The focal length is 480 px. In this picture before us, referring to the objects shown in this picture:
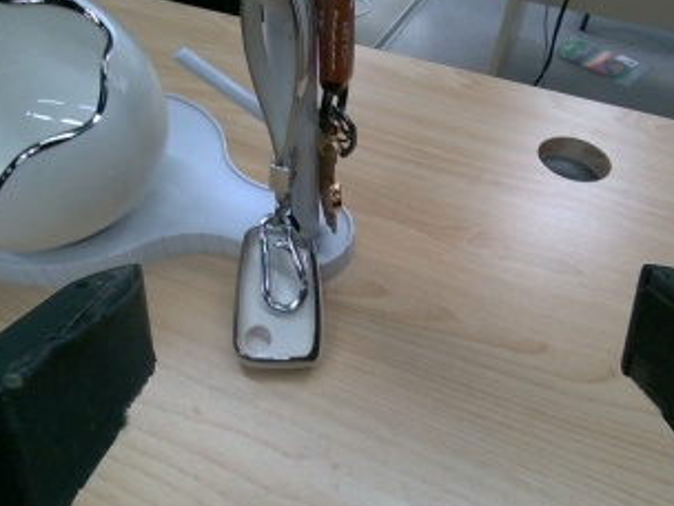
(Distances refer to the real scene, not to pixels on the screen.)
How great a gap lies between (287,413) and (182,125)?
212 millimetres

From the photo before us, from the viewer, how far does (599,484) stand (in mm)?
195

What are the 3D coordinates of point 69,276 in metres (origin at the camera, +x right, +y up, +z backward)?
(-0.139, -0.012, -0.253)

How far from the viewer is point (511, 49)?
1617 mm

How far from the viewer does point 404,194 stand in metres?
0.307

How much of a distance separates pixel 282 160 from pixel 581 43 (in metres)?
2.099

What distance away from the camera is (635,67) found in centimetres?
176.9

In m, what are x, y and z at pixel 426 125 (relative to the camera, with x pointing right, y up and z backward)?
(0.067, 0.095, -0.357)

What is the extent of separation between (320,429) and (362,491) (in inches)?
1.21

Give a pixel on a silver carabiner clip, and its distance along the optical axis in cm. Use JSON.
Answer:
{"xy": [284, 265], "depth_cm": 23.4}

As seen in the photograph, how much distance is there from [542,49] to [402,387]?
1930 mm

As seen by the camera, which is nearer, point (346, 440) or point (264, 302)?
point (346, 440)

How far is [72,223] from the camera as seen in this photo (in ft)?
0.718

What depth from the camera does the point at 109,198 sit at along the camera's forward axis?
225 millimetres

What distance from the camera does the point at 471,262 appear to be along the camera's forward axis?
27.1 cm

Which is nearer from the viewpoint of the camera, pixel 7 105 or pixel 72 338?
pixel 72 338

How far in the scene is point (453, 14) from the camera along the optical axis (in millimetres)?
2016

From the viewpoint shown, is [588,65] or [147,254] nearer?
[147,254]
